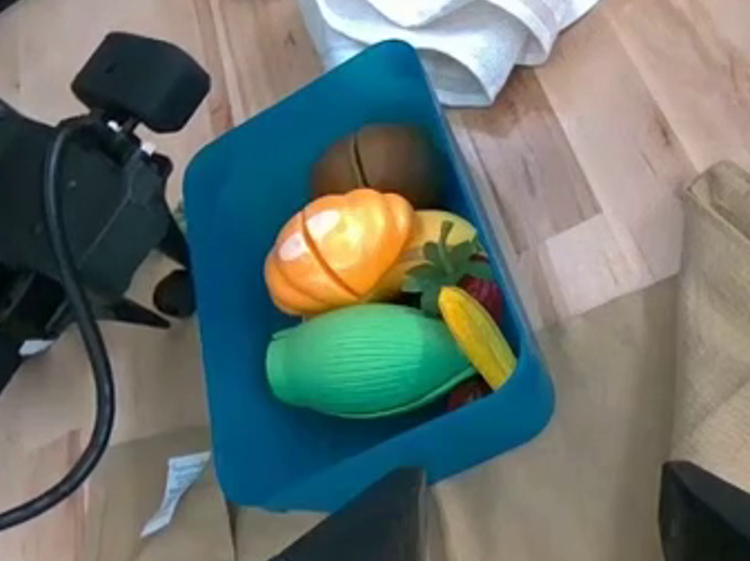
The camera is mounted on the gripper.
<question>How far forward of the tool tip is the white care label, along the tool axis? Round it. Use a full sentence.</question>
<answer>The forward distance from the fingertips along the gripper's axis to the white care label is 22 centimeters.</answer>
<question>Relative to my fingertips, how far to the side is the white care label? Round it. Use a full sentence.</question>
<answer>To line the gripper up with the white care label, it needs to move 16 centimeters to the left.</answer>
